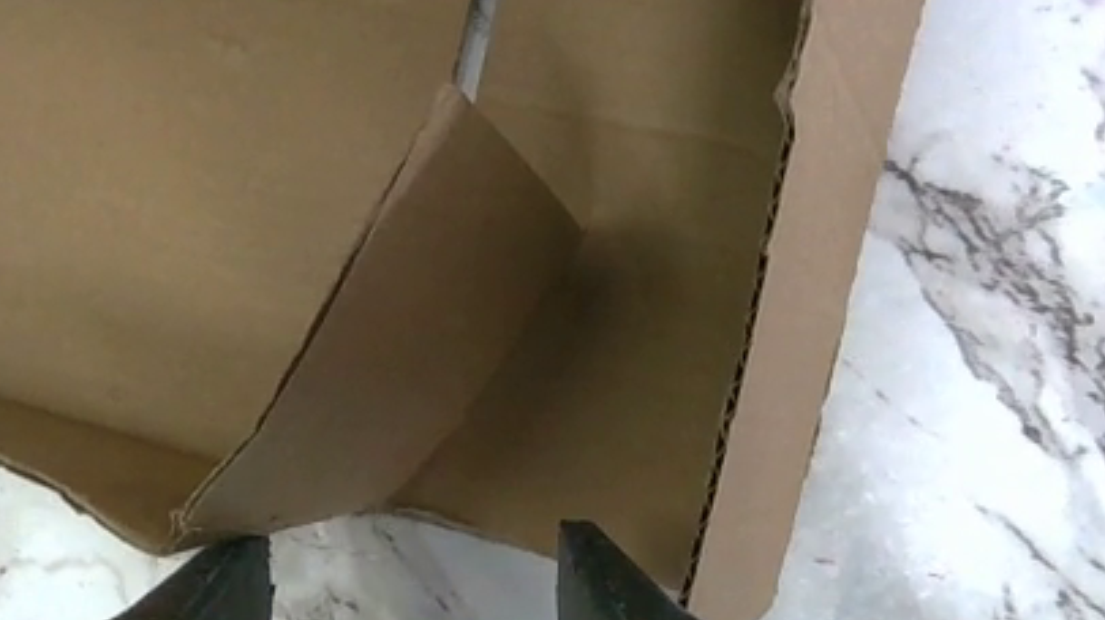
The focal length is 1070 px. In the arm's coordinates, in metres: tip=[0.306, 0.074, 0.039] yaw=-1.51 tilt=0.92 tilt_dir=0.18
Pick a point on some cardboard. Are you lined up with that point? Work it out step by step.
Cardboard: pixel (25, 129)
Going straight down, the gripper lands at: (452, 533)
Offset right in the picture ≈ -0.076 m
Offset up in the picture ≈ 0.072 m
Picture right, in the arm's axes = (cos(yaw), sin(yaw)) = (cos(-1.51), sin(-1.51)) = (0.061, -0.998)
Picture up, in the arm's axes = (-sin(yaw), cos(yaw)) = (0.998, 0.061)
Move = offset right × picture right + offset up × picture up = -0.076 × (0.061, -0.998) + 0.072 × (0.998, 0.061) = (0.067, 0.080) m
Target = tip + move = (0.306, 0.074) + (0.067, 0.080) = (0.373, 0.154) m
Distance to move = √(0.067² + 0.080²) = 0.104 m
Lined up (within 0.02 m)? 0.104 ≥ 0.02, so no
